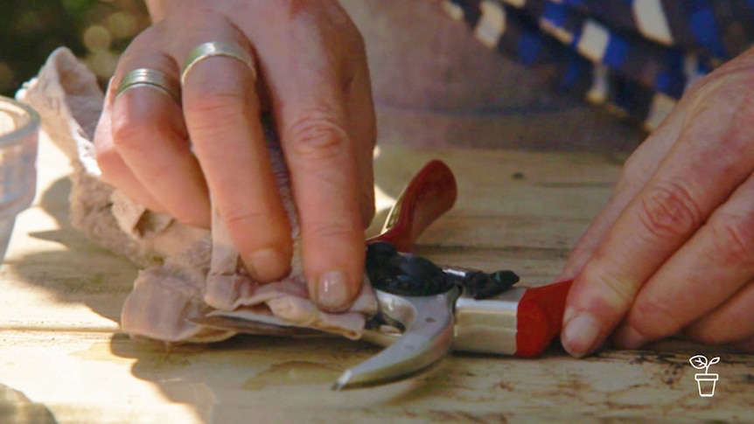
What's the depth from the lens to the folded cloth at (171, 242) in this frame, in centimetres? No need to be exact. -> ~46 cm
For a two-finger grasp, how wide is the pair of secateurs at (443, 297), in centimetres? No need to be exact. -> ~6 cm
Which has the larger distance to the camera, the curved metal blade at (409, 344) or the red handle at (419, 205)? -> the red handle
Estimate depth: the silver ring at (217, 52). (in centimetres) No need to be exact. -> ~44 cm
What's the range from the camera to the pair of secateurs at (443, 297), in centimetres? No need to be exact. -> ~42 cm
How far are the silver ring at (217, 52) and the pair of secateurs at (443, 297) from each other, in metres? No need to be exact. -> ~0.11 m
